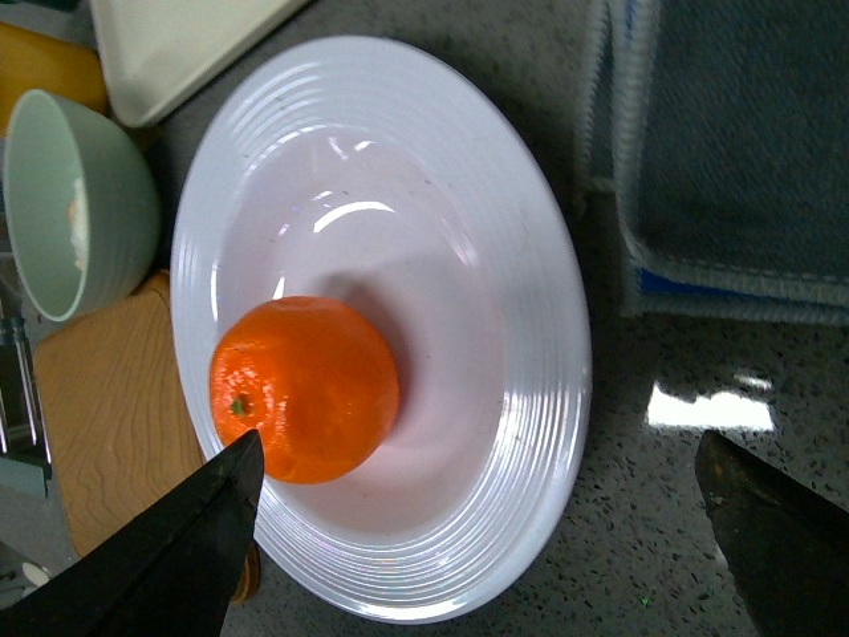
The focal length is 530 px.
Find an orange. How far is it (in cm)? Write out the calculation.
Position in the image: (301, 372)
Edge pixels: (227, 333), (381, 442)
Apparent span = √((381 - 227)² + (442 - 333)²) = 189 px
True span ≈ 7.1 cm
Depth = focal length · true span / apparent span = 530 · 7.1 / 189 = 19.9 cm
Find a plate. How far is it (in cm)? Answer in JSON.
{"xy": [358, 178], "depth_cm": 21.5}
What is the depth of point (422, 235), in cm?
20.7
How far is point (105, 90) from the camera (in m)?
0.363
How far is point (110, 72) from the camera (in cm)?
34.2
